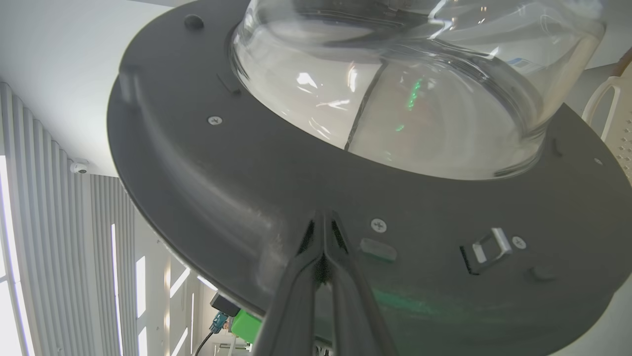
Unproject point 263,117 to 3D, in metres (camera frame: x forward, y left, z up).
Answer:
(0.123, 0.026, 0.030)

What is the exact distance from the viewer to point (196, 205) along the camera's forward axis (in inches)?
3.87

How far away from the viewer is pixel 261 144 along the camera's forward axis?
0.375 ft

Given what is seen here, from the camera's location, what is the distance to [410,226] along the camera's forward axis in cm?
10.3

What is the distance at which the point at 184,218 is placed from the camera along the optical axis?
3.86 inches

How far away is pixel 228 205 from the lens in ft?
0.32

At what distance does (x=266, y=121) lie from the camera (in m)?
0.12

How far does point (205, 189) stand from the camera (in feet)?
0.33

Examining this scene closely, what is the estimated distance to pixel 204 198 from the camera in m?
0.10

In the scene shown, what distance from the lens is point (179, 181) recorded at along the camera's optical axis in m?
0.10
